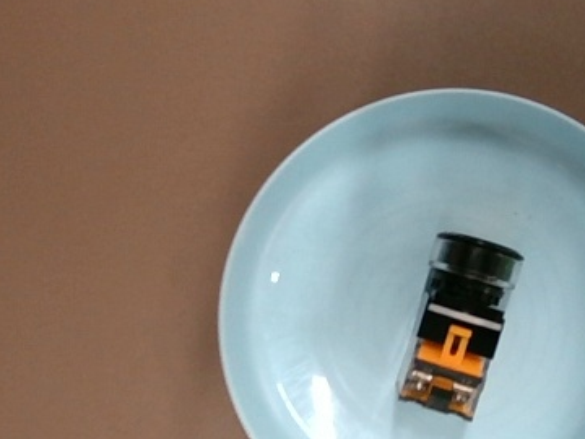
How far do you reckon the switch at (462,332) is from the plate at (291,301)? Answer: Estimated: 7.5cm.
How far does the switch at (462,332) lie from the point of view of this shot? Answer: About 22.5cm.
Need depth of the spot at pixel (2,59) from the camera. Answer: Depth: 30.0cm.
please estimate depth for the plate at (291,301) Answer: Roughly 26.5cm from the viewpoint.
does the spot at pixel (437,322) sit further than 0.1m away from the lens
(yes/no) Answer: yes
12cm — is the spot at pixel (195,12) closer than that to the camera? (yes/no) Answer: no
